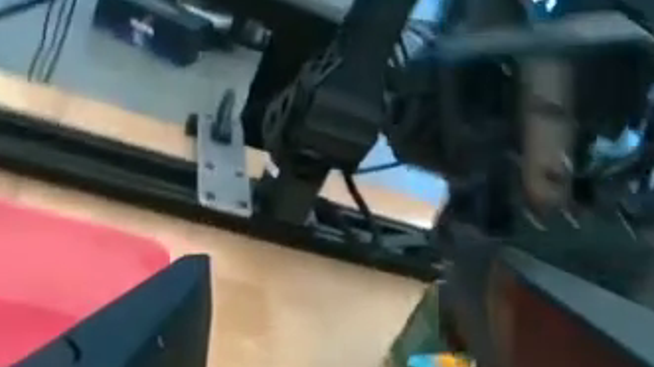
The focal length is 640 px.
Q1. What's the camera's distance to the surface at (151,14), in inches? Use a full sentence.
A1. The surface at (151,14) lies at roughly 120 inches from the camera.

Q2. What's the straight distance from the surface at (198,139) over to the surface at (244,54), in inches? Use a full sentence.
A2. The 3D distance between the surface at (198,139) and the surface at (244,54) comes to 113 inches.

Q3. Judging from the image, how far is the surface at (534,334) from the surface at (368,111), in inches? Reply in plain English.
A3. Straight-line distance, the surface at (534,334) to the surface at (368,111): 18 inches.

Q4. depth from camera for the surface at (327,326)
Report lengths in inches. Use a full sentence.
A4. The estimated depth of the surface at (327,326) from the camera is 20 inches.

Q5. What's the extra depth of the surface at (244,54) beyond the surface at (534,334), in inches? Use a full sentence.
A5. How much farther the surface at (244,54) is than the surface at (534,334) from the camera: 131 inches.

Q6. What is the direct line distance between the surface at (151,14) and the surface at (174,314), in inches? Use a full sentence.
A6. The Euclidean distance from the surface at (151,14) to the surface at (174,314) measures 125 inches.

